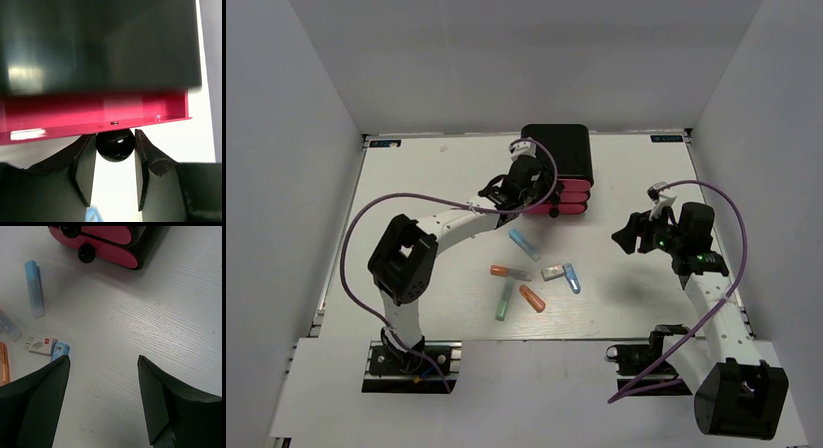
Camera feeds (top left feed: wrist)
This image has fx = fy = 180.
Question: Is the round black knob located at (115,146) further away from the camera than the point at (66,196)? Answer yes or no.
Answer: yes

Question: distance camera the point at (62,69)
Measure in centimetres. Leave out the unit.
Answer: 8.7

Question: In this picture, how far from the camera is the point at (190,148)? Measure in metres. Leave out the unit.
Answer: 0.466

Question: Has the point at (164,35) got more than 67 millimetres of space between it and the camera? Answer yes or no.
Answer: yes

